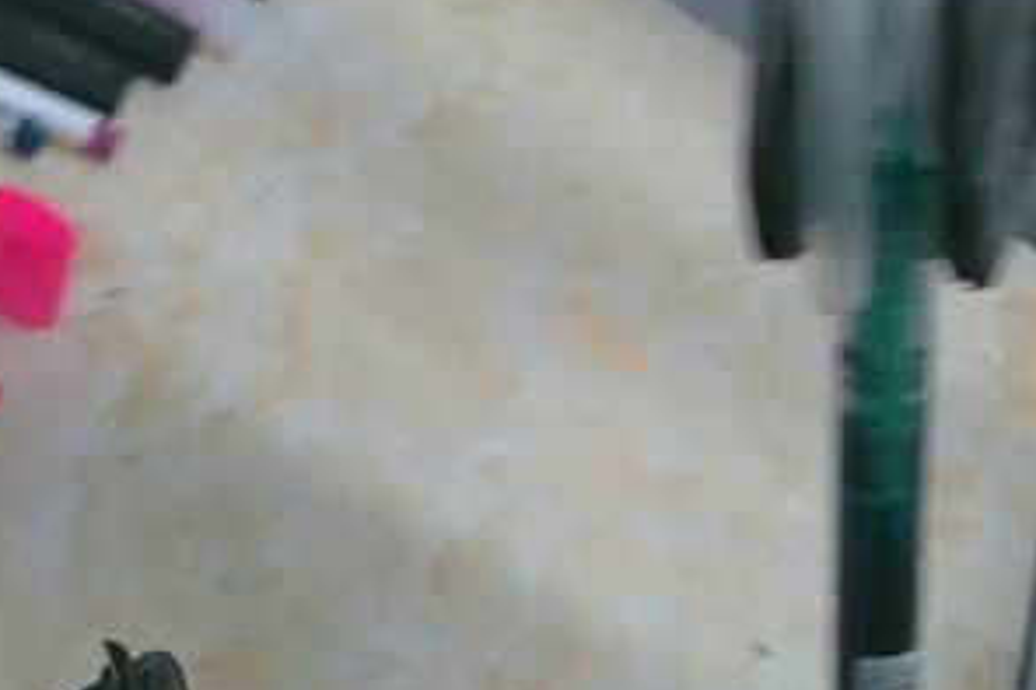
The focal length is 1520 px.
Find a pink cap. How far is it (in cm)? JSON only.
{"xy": [15, 271], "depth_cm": 37.3}
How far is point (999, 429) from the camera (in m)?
0.563
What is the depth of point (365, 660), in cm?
37.8
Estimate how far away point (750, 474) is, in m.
0.485
